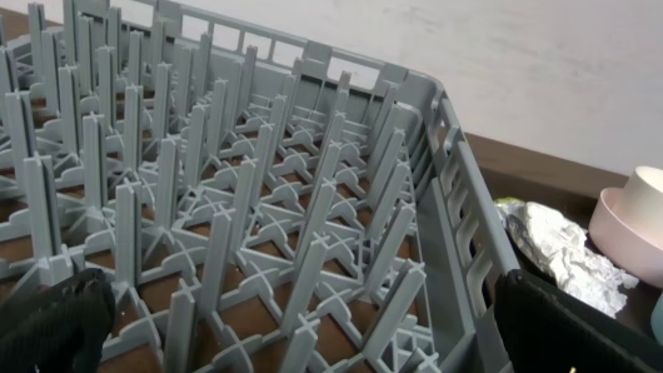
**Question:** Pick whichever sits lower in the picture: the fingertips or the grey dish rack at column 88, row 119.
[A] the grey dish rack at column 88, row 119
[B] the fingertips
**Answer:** B

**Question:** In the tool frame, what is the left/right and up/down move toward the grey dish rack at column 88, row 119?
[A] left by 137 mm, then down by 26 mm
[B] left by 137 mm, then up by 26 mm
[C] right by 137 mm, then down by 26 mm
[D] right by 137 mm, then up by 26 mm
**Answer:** A

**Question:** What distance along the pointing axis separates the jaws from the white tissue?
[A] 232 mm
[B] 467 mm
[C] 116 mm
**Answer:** A

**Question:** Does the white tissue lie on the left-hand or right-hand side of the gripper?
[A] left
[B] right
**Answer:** B

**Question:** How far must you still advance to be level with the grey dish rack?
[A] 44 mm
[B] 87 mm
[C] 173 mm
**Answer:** C

